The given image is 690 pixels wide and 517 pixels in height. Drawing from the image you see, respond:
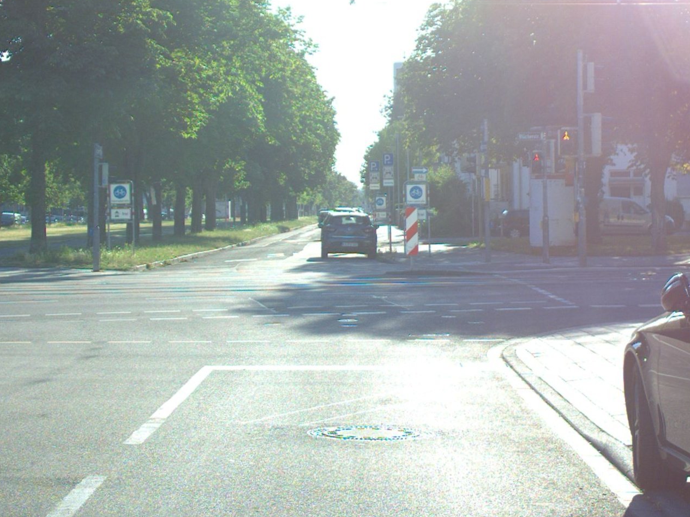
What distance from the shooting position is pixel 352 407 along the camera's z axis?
1424cm

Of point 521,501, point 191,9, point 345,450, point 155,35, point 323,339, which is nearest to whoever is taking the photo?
point 521,501

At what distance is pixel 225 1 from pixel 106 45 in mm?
10879

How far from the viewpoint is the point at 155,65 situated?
173 feet

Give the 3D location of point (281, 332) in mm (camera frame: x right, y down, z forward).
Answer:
(-783, 902, 22972)

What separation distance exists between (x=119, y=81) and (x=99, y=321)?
27.1 meters

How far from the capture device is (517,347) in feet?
67.7

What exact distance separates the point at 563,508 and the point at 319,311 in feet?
56.9

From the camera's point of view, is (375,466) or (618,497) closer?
(618,497)

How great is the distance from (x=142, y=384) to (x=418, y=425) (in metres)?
3.77

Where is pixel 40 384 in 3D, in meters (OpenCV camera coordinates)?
(-2.56, 1.05, 15.79)

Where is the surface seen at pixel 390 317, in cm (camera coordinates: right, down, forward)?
(62, 79, 2530)

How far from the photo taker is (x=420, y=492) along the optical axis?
985cm

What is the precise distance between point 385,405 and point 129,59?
3868cm

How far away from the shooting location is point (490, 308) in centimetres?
2689

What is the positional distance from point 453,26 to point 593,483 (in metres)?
59.6

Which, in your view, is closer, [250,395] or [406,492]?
[406,492]

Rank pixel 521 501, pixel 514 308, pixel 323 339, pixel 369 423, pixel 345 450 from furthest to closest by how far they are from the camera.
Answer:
pixel 514 308
pixel 323 339
pixel 369 423
pixel 345 450
pixel 521 501

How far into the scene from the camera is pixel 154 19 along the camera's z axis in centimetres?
5266

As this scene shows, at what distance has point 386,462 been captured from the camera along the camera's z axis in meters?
11.0

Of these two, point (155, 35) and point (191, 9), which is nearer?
point (155, 35)

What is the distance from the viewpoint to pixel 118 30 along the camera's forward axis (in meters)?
55.6

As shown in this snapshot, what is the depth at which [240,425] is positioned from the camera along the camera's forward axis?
12779 mm
